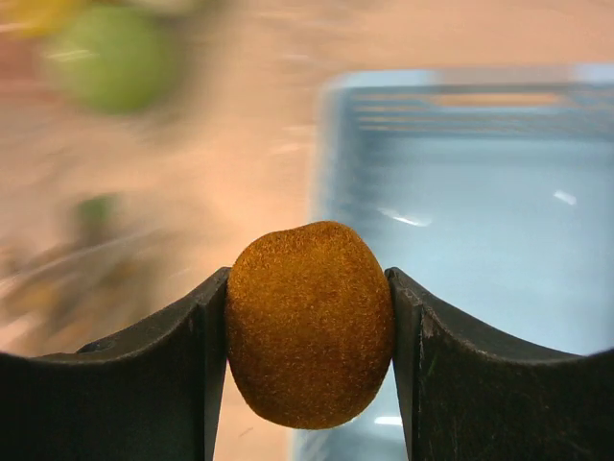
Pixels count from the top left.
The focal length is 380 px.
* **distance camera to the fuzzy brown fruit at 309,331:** 110 mm
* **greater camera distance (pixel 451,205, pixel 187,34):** pixel 187,34
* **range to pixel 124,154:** 387 mm
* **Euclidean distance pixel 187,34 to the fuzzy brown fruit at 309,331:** 380 mm
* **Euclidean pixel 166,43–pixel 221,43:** 57 mm
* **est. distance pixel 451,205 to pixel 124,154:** 323 mm
